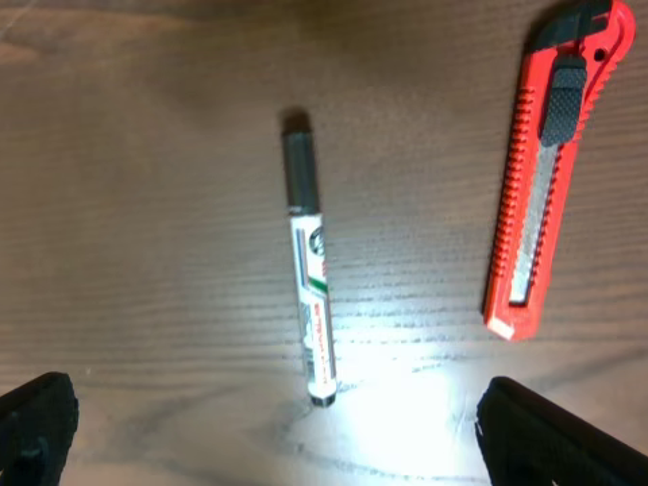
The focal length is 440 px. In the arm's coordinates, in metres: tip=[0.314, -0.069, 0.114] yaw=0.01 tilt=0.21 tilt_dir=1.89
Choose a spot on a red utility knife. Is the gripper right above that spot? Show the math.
Red utility knife: at (578, 47)
Where the gripper would land: (289, 249)
Offset right in the picture: about 0.115 m
Offset up in the picture: about 0.091 m
Picture right, in the arm's axes = (cos(yaw), sin(yaw)) = (cos(0.01), sin(0.01)) = (1.000, 0.010)
Picture up, in the arm's axes = (-sin(yaw), cos(yaw)) = (-0.010, 1.000)
Move = offset right * picture right + offset up * picture up = 0.115 * (1.000, 0.010) + 0.091 * (-0.010, 1.000) = (0.114, 0.092) m
Goal = tip + move = (0.314, -0.069) + (0.114, 0.092) = (0.428, 0.023) m
Distance to move = sqrt(0.114^2 + 0.092^2) = 0.146 m
Lined up (within 0.02 m)? 0.146 >= 0.02, so no
